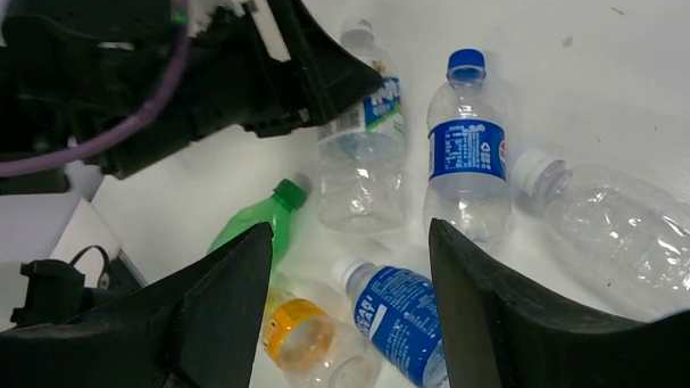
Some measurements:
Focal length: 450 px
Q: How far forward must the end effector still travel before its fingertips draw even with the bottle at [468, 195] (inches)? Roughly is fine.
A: 4 in
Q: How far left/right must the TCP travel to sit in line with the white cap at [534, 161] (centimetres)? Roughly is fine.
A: 12 cm to the right
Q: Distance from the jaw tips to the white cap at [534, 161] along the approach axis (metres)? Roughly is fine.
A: 0.11 m
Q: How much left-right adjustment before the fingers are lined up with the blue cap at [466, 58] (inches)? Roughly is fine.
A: 3 in to the right
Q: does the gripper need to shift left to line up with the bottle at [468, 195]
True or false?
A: false
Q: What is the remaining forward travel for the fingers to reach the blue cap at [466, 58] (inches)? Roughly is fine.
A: 9 in
